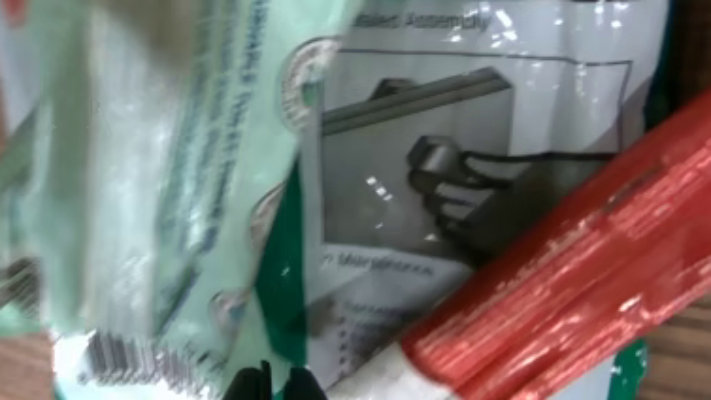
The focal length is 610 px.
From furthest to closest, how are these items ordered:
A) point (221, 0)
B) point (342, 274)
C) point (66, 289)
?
point (342, 274) → point (66, 289) → point (221, 0)

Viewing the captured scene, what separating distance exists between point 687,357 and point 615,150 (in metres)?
0.052

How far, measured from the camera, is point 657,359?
0.129m

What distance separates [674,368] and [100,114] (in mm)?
117

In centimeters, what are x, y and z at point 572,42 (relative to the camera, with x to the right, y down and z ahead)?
(3.2, -2.4, 9.5)

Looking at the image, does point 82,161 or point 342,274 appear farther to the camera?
point 342,274

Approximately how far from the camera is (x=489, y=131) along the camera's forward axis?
0.105 meters

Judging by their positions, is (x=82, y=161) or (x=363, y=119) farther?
(x=363, y=119)

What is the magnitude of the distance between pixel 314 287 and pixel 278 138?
0.192ft

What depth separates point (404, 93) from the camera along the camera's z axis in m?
0.107

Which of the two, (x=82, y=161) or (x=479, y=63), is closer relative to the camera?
(x=82, y=161)

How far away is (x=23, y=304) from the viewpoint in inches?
3.90

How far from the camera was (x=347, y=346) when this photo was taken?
5.25 inches

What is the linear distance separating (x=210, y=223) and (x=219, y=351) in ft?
0.098

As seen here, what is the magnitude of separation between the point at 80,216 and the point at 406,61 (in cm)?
5.9

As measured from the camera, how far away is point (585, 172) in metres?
0.103

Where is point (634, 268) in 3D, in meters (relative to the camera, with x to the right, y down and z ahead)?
(0.042, 0.010, 0.100)

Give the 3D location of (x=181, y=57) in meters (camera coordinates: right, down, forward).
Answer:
(-0.021, -0.017, 0.070)

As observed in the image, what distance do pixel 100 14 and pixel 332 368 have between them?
0.310 ft

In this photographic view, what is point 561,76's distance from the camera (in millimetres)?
98

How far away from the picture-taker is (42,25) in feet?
0.217

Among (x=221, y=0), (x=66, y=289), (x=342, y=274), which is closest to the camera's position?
(x=221, y=0)

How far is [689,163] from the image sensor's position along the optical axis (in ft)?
0.300
